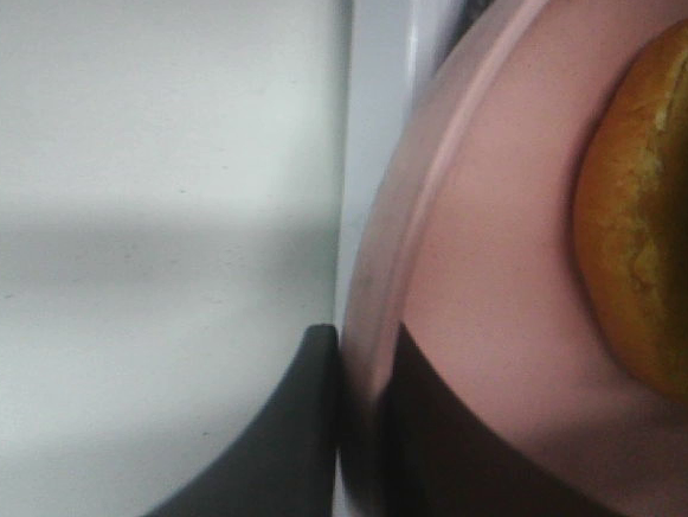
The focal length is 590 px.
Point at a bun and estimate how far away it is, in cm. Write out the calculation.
Position in the image: (645, 238)
Edges: (647, 45), (647, 383)
Size in the image = 383 - 45 = 338 px
Real size ~ 8.3 cm
Depth = focal length * real size / size in the image = 590 * 8.3 / 338 = 14.5 cm
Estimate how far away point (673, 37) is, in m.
0.142
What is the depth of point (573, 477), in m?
0.157
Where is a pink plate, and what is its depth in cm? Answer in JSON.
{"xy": [464, 259], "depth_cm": 13.4}
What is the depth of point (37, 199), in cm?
14.4
